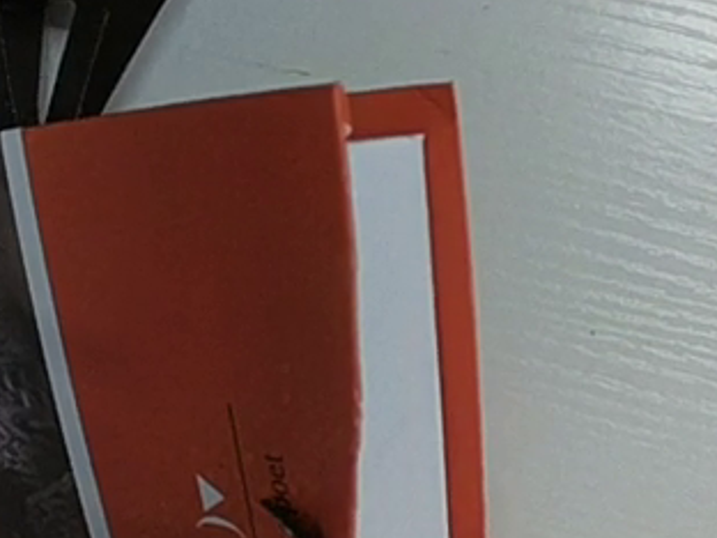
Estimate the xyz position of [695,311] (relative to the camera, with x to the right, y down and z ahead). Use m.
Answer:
(0.082, 0.011, 0.179)

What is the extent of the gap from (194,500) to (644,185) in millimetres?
125

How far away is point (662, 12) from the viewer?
0.169 metres

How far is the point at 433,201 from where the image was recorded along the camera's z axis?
0.185 m

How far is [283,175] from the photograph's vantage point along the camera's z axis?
0.305 ft

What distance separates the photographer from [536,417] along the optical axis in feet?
0.627

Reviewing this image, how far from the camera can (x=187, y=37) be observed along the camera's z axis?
19.1 centimetres

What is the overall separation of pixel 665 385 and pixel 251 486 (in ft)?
0.392

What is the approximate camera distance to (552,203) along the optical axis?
0.595 ft

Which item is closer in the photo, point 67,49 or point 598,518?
point 67,49

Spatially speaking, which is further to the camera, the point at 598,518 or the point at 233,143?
the point at 598,518

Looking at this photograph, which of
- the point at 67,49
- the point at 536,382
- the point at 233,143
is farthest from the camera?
the point at 536,382

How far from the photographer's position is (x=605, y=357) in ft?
0.608

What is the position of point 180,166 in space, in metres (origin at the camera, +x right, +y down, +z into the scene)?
(-0.023, -0.013, 0.098)

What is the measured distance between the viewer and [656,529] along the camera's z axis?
191 millimetres

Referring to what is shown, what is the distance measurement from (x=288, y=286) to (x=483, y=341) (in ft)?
0.345

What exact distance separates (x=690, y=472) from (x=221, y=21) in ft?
0.547

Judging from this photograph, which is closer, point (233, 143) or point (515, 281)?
point (233, 143)

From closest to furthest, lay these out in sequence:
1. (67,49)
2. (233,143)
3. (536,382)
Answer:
1. (233,143)
2. (67,49)
3. (536,382)

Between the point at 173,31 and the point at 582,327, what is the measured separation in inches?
5.01

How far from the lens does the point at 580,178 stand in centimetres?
17.9

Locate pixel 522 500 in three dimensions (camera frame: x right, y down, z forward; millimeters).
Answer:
(43, 60, 196)

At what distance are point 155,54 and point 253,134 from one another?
0.114 metres
